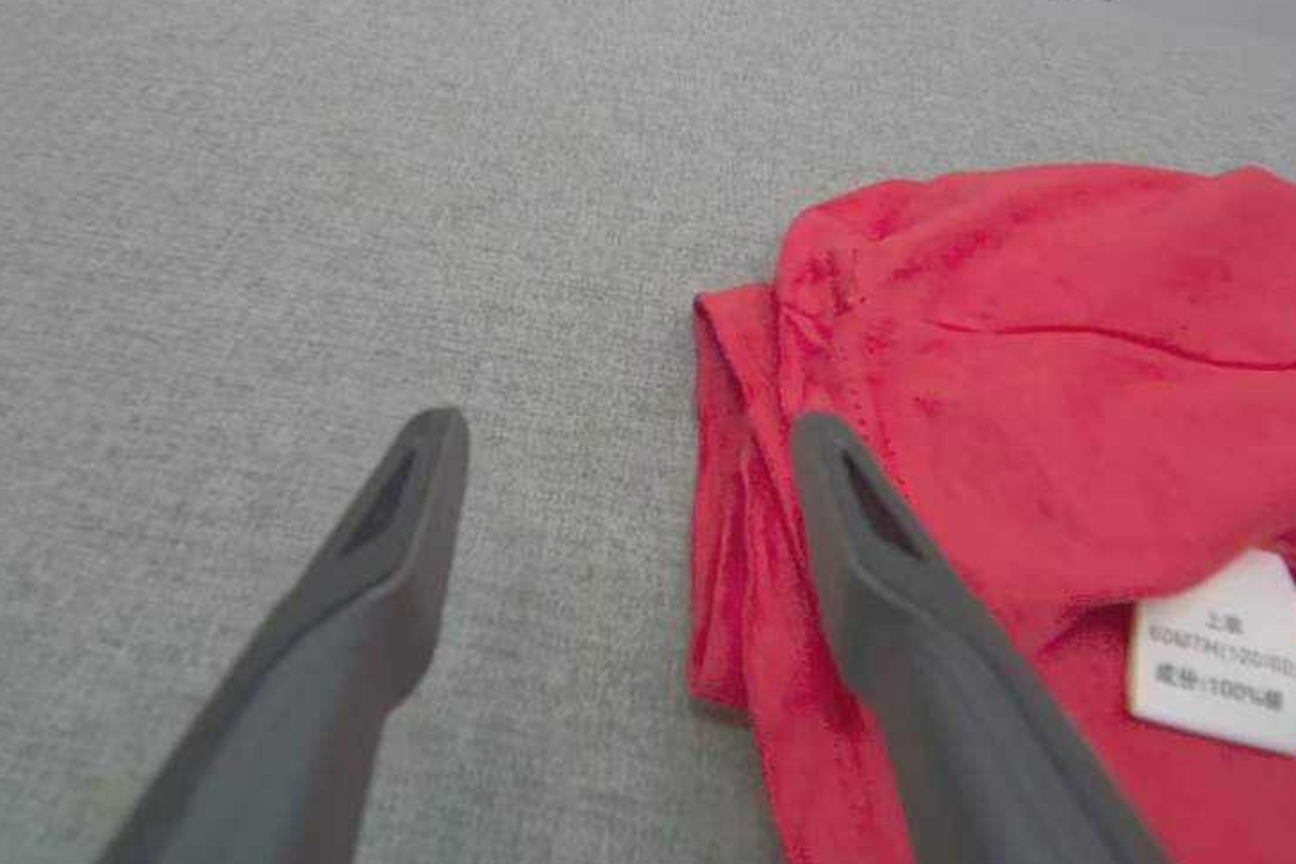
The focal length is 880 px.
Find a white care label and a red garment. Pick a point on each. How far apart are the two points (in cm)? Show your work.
White care label: at (1221, 638), depth ~ 12.5 cm
Red garment: at (1166, 370), depth ~ 16.1 cm
Gap across the image ~ 4.1 cm
Depth gap = 16.1 - 12.5 = 3.6 cm
Distance = sqrt(gap across the image**2 + depth gap**2) = sqrt(4.1**2 + 3.6**2) = 5.5 cm
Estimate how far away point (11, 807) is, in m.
0.11
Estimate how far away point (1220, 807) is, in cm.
11.8
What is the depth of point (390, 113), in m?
0.21
